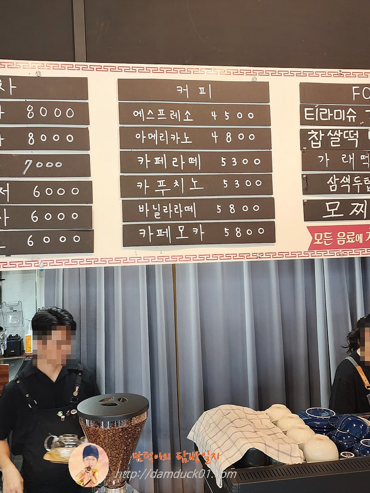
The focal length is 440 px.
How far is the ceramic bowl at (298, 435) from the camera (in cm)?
135.0
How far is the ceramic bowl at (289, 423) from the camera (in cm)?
144.1
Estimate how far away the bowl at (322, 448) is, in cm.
127.0
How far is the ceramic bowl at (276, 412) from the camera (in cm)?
152.8
